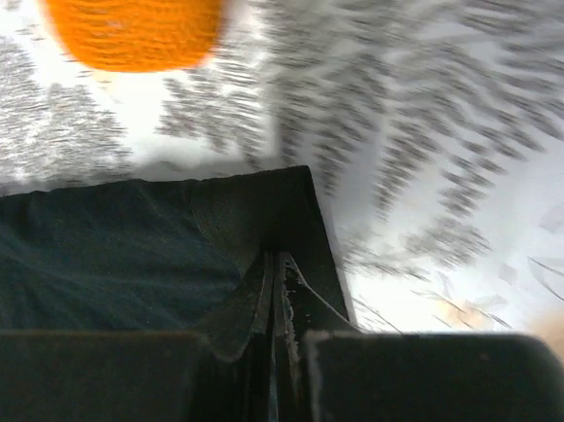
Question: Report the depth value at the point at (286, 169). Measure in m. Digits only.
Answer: 0.139

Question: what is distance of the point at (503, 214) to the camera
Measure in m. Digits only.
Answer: 0.120

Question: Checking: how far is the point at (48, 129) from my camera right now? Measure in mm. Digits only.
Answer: 172

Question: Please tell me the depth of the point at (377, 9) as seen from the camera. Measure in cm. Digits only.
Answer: 10.6

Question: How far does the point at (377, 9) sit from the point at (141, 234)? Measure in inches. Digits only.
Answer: 4.9

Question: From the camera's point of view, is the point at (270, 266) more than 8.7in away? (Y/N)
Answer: N

